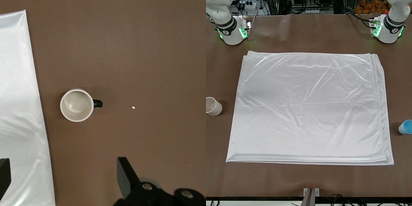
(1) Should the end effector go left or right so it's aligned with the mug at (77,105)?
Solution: Right
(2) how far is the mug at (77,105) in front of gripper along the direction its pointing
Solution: 43.3 cm
